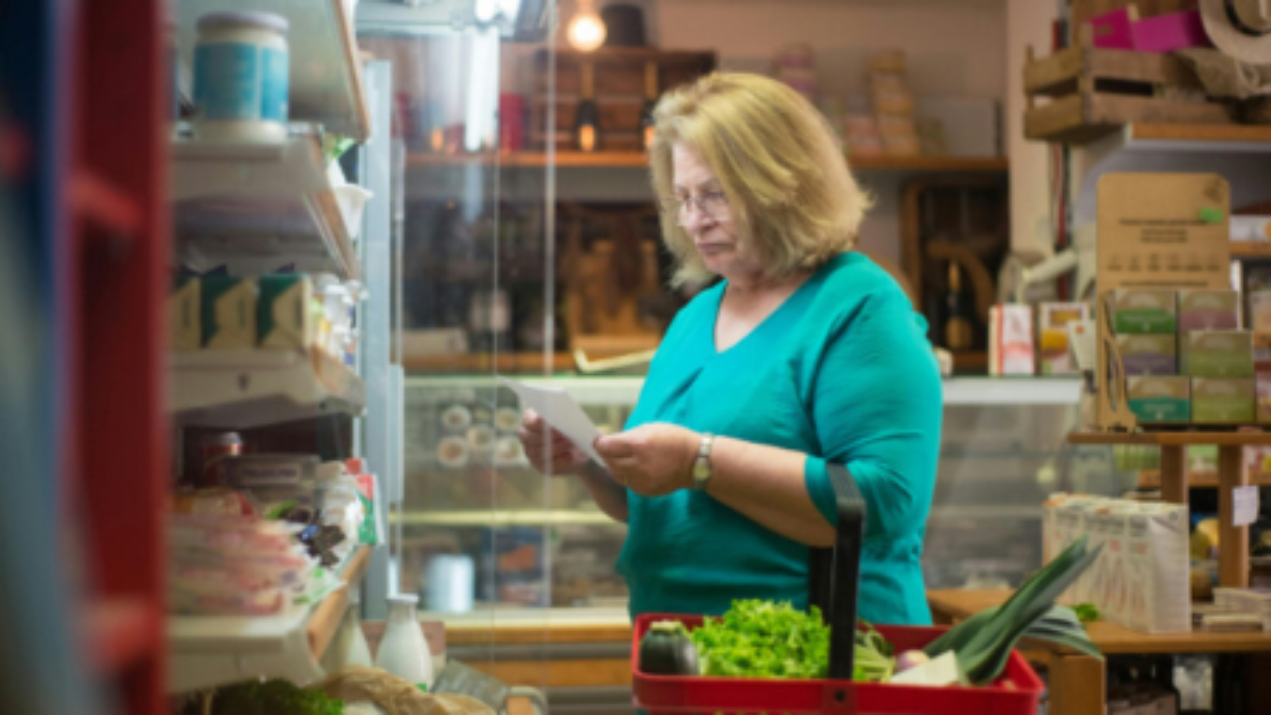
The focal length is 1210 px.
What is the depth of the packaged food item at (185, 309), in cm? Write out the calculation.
Edges: (189, 276), (188, 351)
Real size ≈ 6.9 cm
Apparent size = √((189 - 188)² + (351 - 276)²) = 75 px
Distance = focal length × real size / apparent size = 1210 × 6.9 / 75 = 111.3 cm
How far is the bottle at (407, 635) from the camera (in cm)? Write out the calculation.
Edges: (405, 593), (424, 690)
Real size ≈ 18.2 cm
Apparent size = √((424 - 405)² + (690 - 593)²) = 99 px
Distance = focal length × real size / apparent size = 1210 × 18.2 / 99 = 222.4 cm
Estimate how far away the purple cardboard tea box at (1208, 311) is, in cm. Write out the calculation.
Edges: (1178, 312), (1239, 312)
Real size ≈ 16.7 cm
Apparent size = 1239 - 1178 = 61 px
Distance = focal length × real size / apparent size = 1210 × 16.7 / 61 = 331.3 cm
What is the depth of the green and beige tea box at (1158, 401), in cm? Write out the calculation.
Edges: (1127, 399), (1190, 399)
Real size ≈ 17.1 cm
Apparent size = 1190 - 1127 = 63 px
Distance = focal length × real size / apparent size = 1210 × 17.1 / 63 = 328.4 cm
